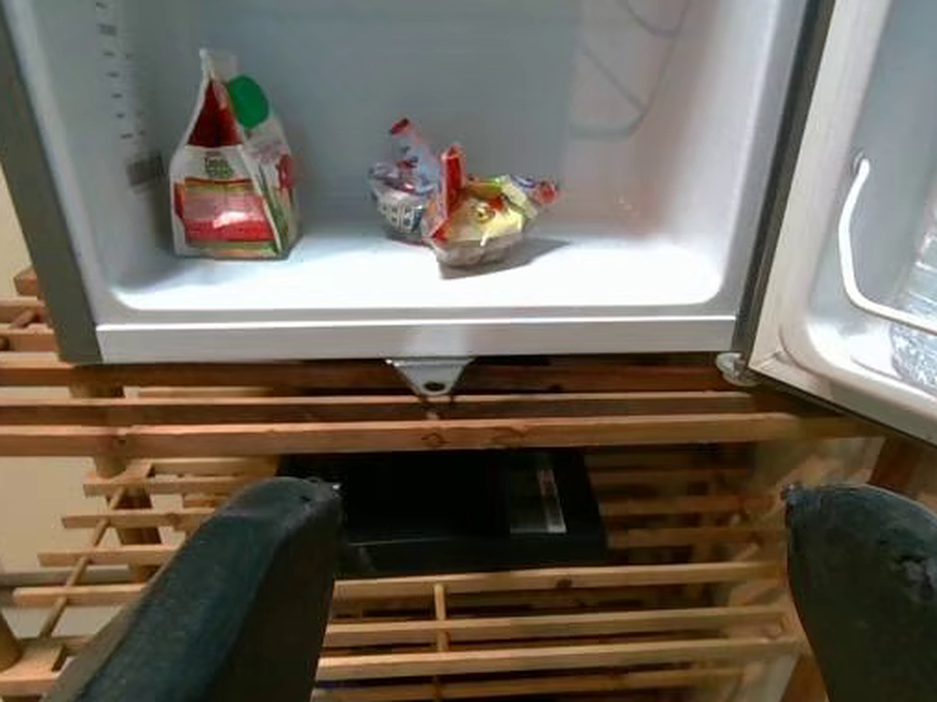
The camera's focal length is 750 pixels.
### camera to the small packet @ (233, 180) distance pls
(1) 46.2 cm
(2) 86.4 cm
1

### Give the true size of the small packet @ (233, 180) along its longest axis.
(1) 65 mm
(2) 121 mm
2

